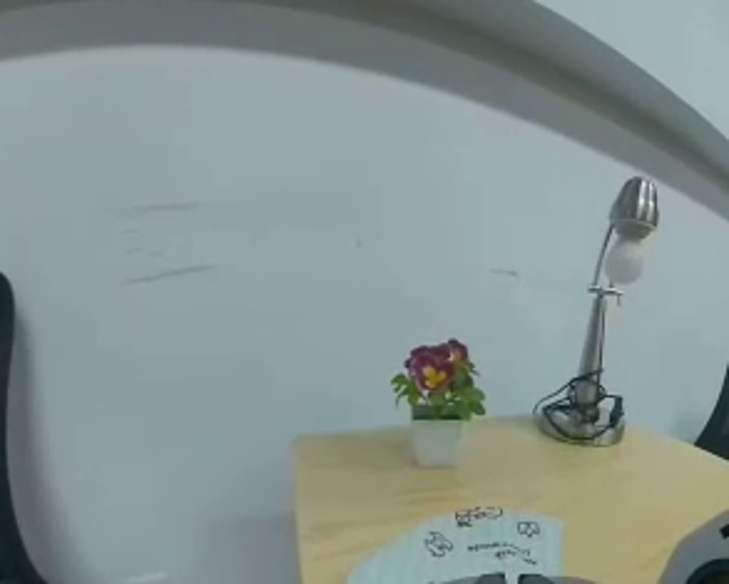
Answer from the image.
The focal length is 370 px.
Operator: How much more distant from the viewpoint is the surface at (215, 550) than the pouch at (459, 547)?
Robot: 47.6 cm
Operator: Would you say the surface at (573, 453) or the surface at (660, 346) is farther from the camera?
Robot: the surface at (660, 346)
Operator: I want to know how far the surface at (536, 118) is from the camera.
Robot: 79.6 cm
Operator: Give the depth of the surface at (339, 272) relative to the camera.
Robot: 71.9 cm
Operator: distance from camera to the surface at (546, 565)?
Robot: 17.9 cm
